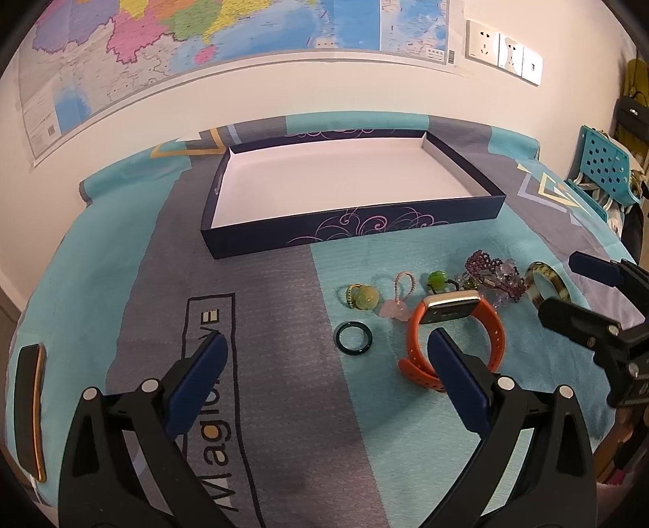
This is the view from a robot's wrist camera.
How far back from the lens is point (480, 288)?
The camera's distance to point (480, 288) comes out to 15.4 centimeters.
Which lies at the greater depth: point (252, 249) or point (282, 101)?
Out of point (252, 249) and point (282, 101), the one further from the camera is point (282, 101).
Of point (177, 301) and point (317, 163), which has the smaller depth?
Between point (177, 301) and point (317, 163), the lens is nearest to point (177, 301).
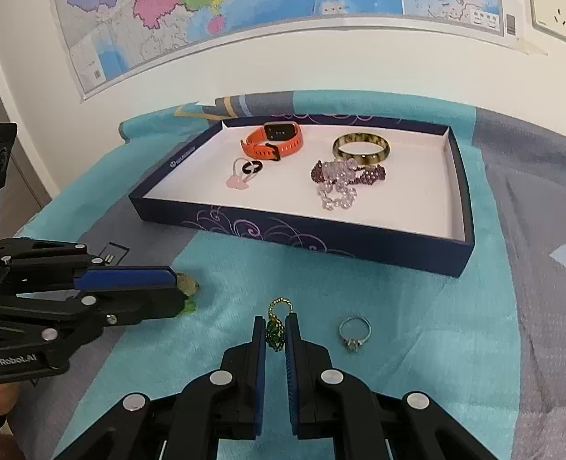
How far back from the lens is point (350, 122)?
The camera's distance to point (350, 122) comes out to 30.0 centimeters.
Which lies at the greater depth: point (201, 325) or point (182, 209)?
Out of point (201, 325) and point (182, 209), the one further from the camera is point (182, 209).
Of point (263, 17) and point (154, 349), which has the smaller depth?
Between point (263, 17) and point (154, 349), the lens is nearest to point (154, 349).
